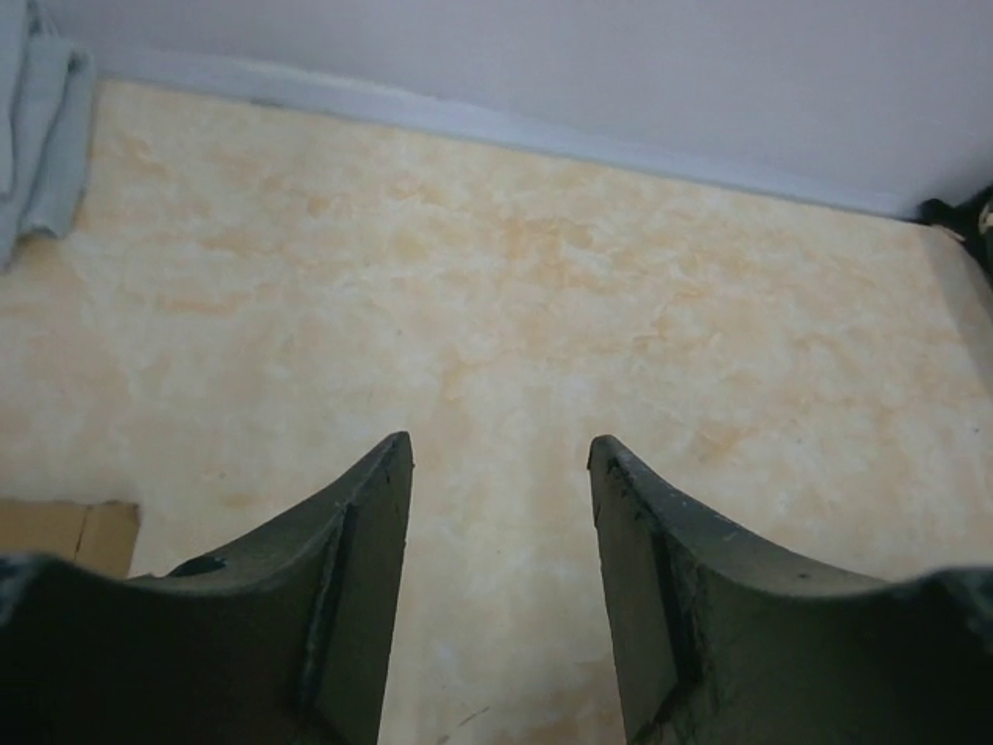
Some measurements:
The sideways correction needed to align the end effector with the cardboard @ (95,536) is nineteen centimetres left.
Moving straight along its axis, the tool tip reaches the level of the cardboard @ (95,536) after four centimetres.
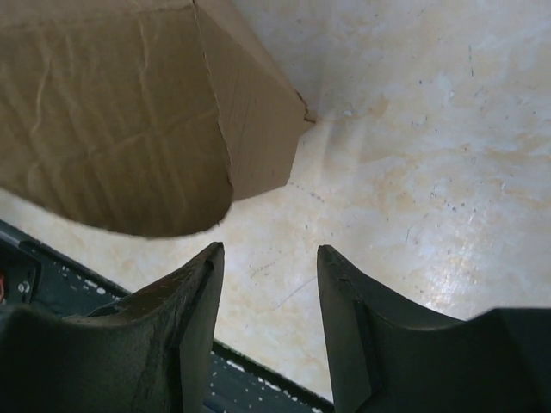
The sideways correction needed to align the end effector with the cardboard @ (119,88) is three centimetres left.
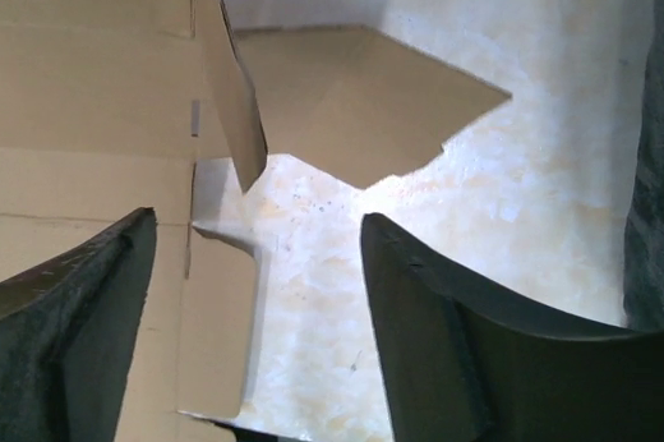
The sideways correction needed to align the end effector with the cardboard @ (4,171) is nineteen centimetres left.
